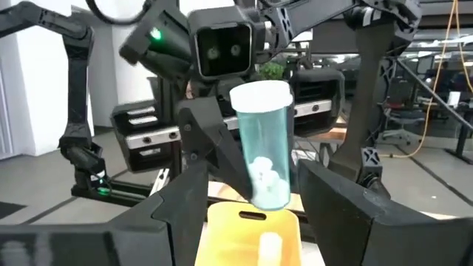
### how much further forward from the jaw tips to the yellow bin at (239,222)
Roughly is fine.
It's 9 inches.

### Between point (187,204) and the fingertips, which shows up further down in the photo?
In the photo, point (187,204) appears further down.

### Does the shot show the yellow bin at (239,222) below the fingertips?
Yes.

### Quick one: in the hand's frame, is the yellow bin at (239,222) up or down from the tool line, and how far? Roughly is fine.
Go 9 inches down.

